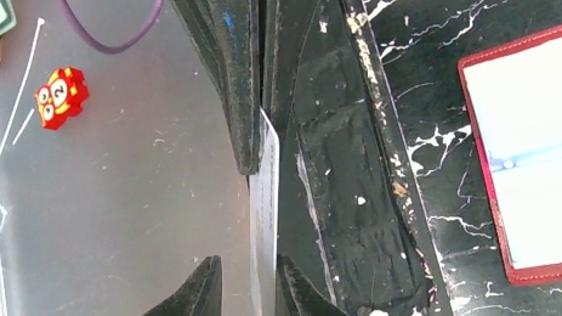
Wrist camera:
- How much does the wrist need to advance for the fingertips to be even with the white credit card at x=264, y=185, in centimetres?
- about 2.0 cm
